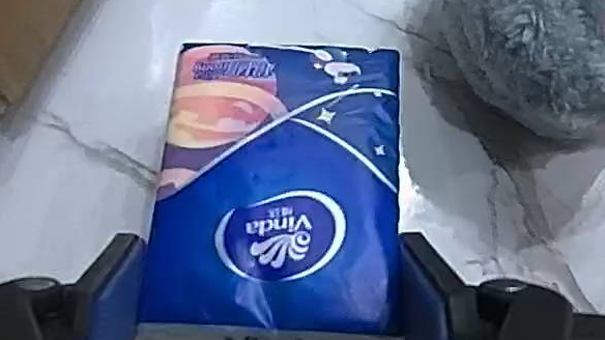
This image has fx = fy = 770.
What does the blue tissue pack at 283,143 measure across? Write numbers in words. five centimetres
